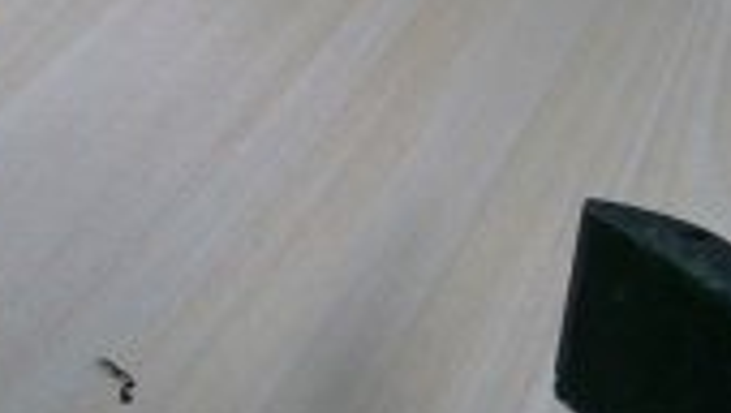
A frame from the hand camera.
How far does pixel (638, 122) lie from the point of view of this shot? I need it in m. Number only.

0.200

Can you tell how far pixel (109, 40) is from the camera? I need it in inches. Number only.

7.0

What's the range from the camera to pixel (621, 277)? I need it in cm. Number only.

9.6

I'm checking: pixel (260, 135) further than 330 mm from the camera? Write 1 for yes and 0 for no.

0

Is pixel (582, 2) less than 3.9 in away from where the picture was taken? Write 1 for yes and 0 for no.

0

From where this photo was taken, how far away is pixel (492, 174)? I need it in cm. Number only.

18.4

